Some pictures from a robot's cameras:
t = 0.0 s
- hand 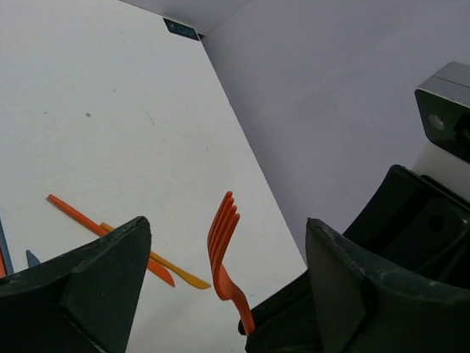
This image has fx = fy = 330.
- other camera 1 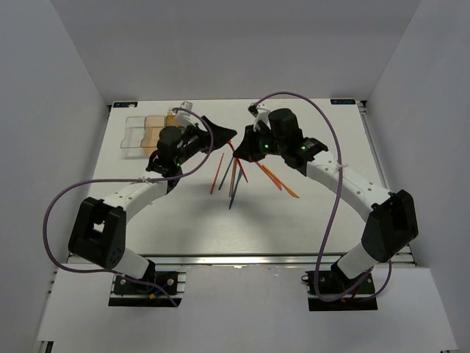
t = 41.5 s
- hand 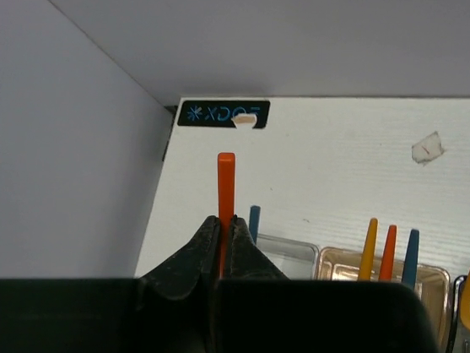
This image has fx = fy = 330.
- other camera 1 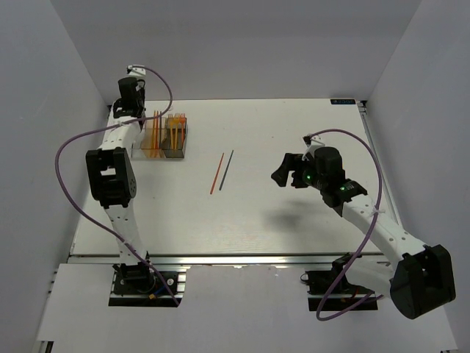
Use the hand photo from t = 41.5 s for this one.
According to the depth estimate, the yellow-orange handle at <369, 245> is 212 millimetres from the camera.
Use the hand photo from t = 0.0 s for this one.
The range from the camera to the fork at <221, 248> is 136 millimetres.
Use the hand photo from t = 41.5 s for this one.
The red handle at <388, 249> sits 206 millimetres from the camera.
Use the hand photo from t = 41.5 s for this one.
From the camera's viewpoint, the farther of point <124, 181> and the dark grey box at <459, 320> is point <124, 181>.
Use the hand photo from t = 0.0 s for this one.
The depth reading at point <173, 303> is 417 millimetres.
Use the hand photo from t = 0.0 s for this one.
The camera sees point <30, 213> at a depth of 325 millimetres.
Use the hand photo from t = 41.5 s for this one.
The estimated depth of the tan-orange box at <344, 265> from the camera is 228 millimetres.
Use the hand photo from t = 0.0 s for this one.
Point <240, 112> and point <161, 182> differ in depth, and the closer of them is point <161, 182>.
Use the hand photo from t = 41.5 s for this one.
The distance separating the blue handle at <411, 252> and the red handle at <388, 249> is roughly 13 millimetres.
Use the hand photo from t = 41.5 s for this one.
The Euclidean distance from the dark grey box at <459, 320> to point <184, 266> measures 196 millimetres.
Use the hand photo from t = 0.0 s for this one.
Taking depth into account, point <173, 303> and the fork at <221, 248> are 320 millimetres apart.
